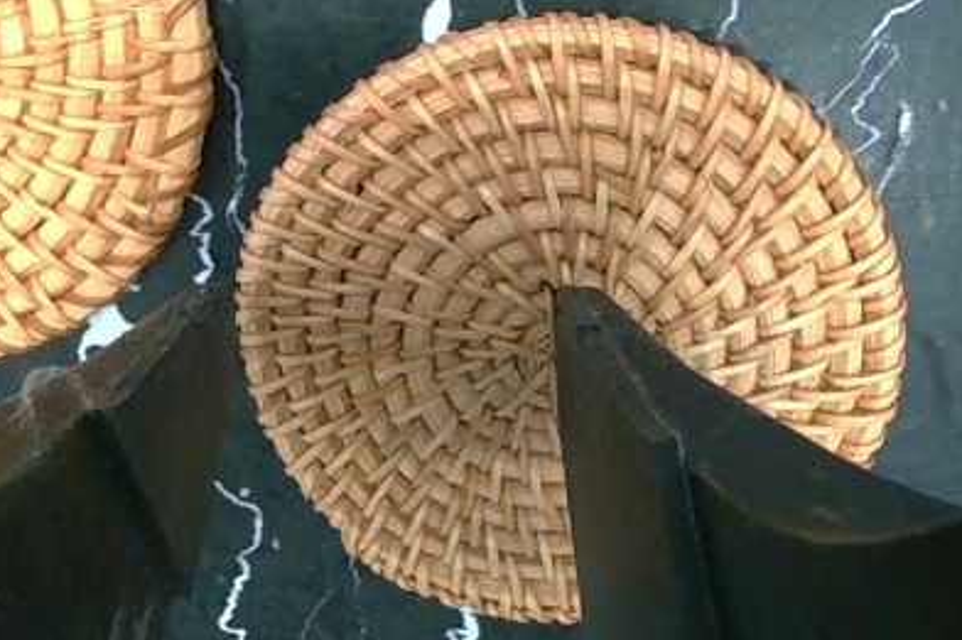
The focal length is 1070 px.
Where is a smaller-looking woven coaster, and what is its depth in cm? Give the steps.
Location: (573, 150)
Edges: (280, 452), (843, 147)
Size in pixels = √((843 - 280)² + (452 - 147)²) = 640 px
Actual size ≈ 9.3 cm
Depth = focal length × actual size / size in pixels = 1070 × 9.3 / 640 = 15.5 cm
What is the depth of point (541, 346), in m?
0.153
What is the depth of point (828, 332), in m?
0.149
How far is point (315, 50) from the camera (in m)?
0.150
